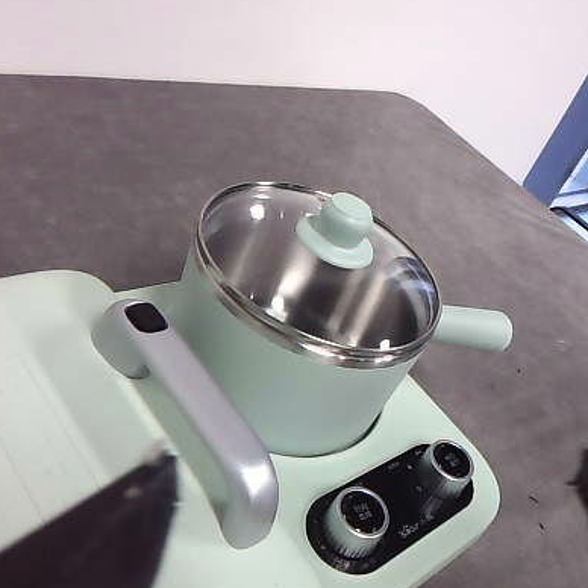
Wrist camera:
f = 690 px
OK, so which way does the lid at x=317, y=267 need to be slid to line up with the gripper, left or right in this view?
right

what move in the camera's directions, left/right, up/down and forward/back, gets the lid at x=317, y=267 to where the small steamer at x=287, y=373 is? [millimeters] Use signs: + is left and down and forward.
[+13, +59, -37]

